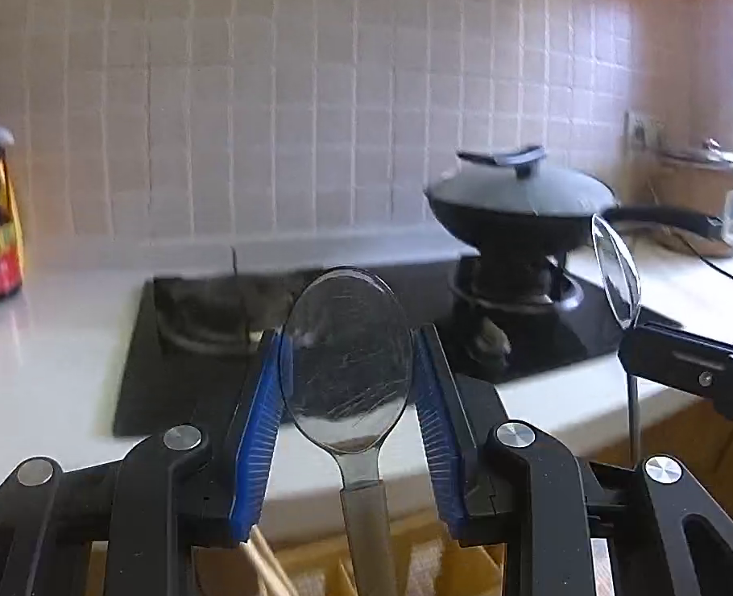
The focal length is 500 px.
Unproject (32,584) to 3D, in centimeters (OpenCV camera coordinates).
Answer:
(-4.4, 4.2, 4.8)

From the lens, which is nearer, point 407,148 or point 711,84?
point 407,148

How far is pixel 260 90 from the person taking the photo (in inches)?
31.16

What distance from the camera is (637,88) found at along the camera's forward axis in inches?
41.90

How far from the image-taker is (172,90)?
2.429 feet

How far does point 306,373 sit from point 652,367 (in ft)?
0.438

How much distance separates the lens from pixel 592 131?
3.465 ft

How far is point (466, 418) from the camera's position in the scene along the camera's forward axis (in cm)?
9.1

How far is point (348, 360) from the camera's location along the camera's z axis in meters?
0.121

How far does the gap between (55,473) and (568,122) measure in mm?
1167

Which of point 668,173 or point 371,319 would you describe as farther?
point 668,173

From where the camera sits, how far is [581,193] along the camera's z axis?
0.648 m

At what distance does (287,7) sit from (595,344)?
0.732 metres

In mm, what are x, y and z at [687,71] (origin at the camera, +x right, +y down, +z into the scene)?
(947, -615, 1108)

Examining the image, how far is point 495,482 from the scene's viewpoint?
78 millimetres

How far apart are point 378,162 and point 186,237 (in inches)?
15.05

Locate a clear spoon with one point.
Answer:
(350, 374)

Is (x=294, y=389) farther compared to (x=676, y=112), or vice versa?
(x=676, y=112)
